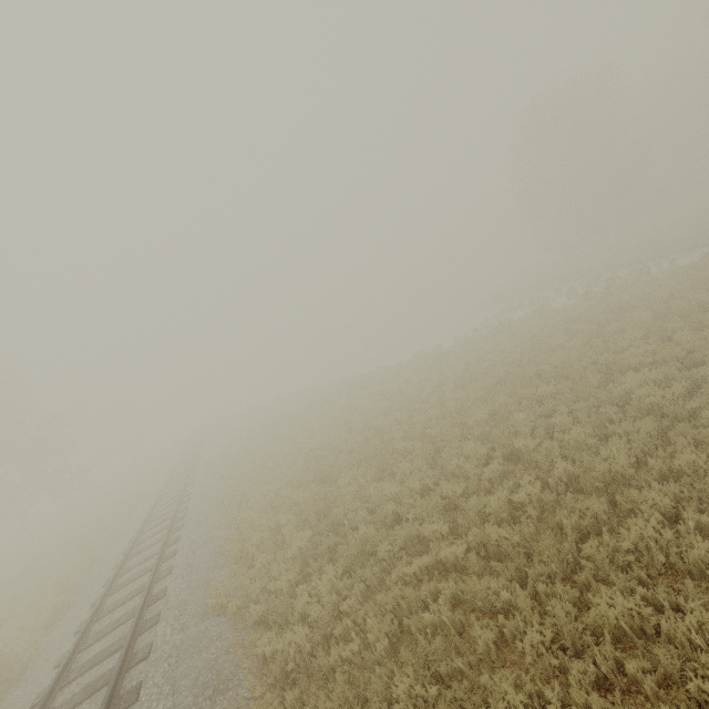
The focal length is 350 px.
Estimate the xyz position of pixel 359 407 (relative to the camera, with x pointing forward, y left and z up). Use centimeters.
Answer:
(2033, -29, -302)

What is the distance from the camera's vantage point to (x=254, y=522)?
1176 cm

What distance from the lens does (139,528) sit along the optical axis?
15.5 m

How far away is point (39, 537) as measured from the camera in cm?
2758

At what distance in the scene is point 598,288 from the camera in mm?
23516

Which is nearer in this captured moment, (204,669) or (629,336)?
(204,669)

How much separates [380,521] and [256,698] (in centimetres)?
403

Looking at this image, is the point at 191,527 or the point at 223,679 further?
the point at 191,527

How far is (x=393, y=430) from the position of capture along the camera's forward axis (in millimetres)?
14266

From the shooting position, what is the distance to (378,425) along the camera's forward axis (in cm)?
1582

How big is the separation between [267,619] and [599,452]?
782cm

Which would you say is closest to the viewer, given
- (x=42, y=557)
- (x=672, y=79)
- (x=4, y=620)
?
(x=4, y=620)

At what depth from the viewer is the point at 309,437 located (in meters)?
20.2

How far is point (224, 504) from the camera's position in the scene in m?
14.4

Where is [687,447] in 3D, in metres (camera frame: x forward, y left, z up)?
(5.96, -5.59, -1.55)

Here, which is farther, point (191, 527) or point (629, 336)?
point (191, 527)

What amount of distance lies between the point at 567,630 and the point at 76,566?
20206 millimetres

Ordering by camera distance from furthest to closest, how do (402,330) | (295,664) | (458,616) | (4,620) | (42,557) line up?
(402,330) → (42,557) → (4,620) → (295,664) → (458,616)

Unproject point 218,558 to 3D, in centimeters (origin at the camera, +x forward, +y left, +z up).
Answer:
(1016, 389, -586)
